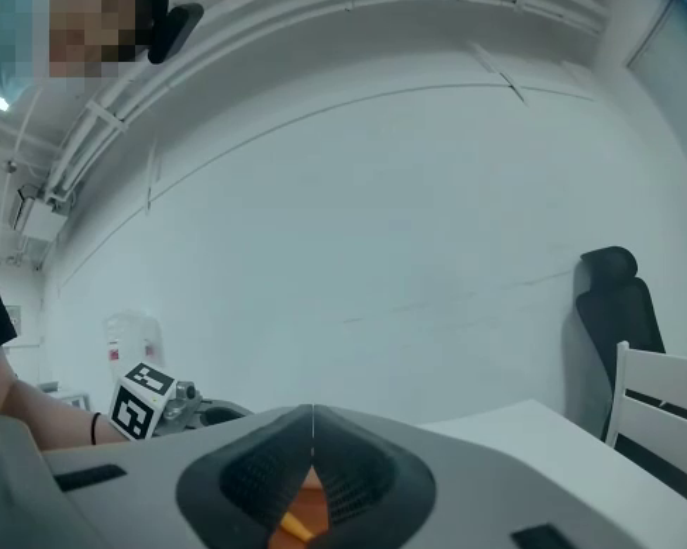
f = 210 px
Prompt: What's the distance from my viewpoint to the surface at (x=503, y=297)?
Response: The depth is 0.714 metres.

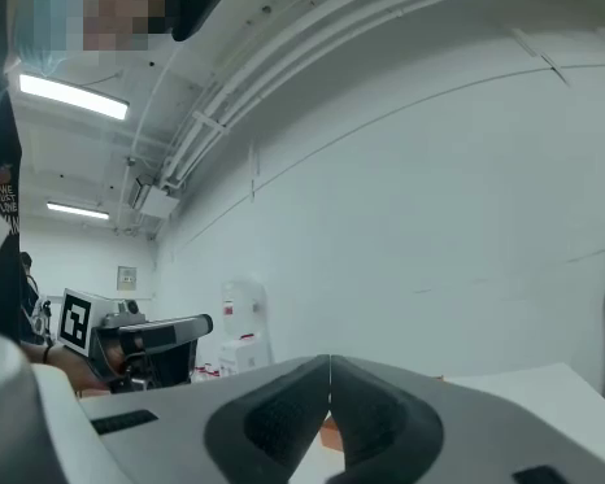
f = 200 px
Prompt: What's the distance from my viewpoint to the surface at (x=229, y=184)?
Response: The depth is 2.194 metres.

